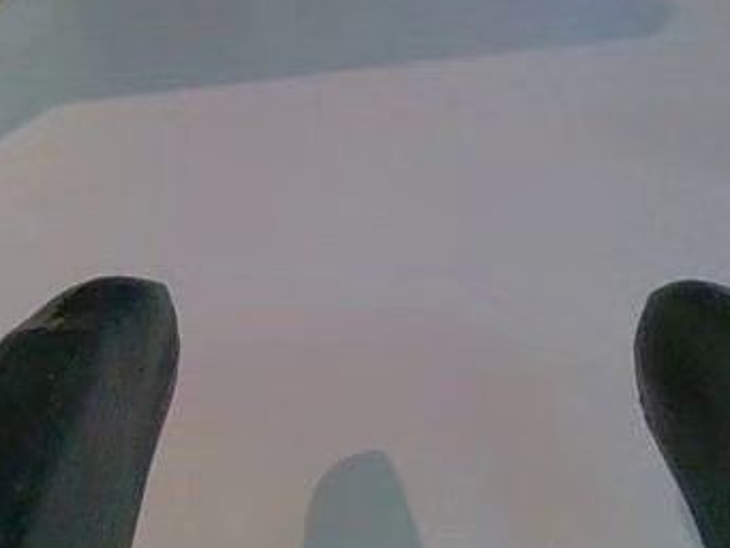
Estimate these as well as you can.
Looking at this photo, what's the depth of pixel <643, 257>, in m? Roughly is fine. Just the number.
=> 0.22
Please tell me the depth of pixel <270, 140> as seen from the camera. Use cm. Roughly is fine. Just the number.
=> 29
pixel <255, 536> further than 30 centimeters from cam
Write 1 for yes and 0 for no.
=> 0
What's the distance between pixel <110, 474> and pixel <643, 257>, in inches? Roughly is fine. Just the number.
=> 7
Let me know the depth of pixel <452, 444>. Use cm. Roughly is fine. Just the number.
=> 18
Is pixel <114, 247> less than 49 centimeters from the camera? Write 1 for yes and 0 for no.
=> 1
